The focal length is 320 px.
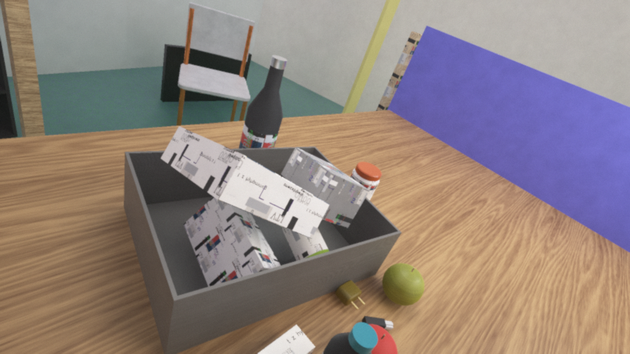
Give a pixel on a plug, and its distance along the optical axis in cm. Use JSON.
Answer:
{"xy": [378, 322], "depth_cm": 54.7}

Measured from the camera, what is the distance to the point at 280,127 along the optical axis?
109.5 cm

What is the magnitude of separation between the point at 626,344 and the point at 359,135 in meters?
0.925

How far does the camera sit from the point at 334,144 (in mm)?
1122

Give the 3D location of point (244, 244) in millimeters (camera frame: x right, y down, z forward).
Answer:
(-103, 98, 472)

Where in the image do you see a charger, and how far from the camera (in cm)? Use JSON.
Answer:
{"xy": [349, 293], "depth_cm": 56.3}

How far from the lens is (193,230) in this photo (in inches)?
20.65

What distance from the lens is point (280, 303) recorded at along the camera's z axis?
1.641 feet

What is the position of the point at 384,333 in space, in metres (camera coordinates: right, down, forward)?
(0.097, 0.221, 0.454)

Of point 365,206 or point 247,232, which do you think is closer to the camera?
point 247,232

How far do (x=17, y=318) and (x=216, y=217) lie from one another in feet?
0.866

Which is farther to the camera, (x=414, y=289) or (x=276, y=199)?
(x=414, y=289)

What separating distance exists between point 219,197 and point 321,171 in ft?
0.654

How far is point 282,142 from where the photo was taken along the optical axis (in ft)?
3.298

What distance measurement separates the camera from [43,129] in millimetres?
1453

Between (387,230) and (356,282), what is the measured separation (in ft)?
0.382

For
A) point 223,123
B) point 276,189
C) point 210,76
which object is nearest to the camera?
point 276,189

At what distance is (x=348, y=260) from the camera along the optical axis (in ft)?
1.773

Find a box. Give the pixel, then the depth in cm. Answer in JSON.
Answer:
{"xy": [326, 186], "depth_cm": 50.8}

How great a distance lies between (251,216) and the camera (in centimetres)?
55.4
